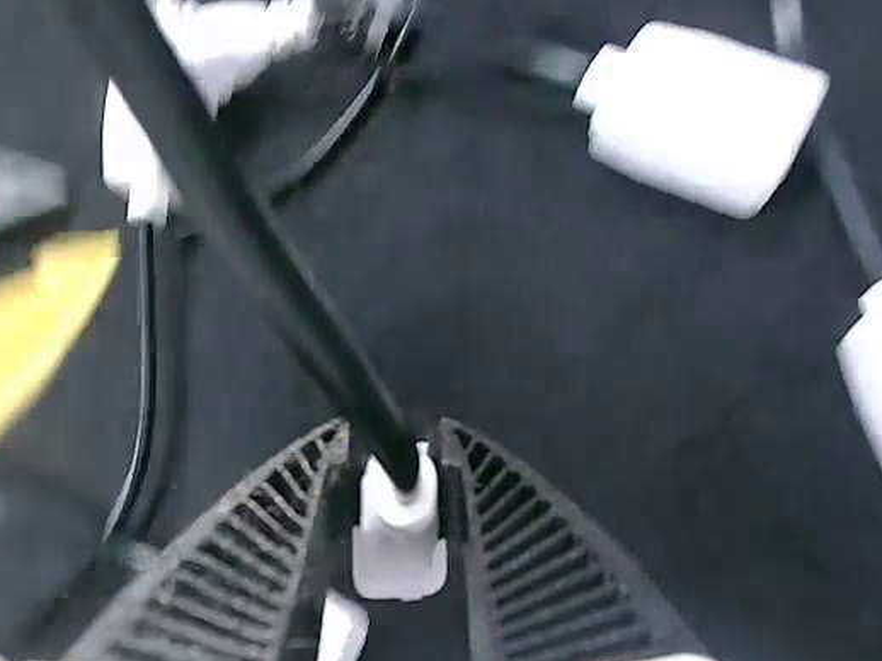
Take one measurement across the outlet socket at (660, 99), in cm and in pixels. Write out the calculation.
Real size ≈ 5.7 cm
Edges: (587, 71), (797, 151)
Size in pixels = √((797 − 587)² + (151 − 71)²) = 225 px
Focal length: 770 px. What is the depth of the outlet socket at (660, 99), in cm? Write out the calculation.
Depth = focal length × real size ÷ size in pixels = 770 × 5.7 ÷ 225 = 19.5 cm
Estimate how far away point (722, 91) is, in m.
0.194
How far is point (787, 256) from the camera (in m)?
0.199
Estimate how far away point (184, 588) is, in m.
0.090
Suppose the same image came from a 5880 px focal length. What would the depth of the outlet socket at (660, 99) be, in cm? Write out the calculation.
Depth = focal length × real size ÷ size in pixels = 5880 × 5.7 ÷ 225 = 149.0 cm
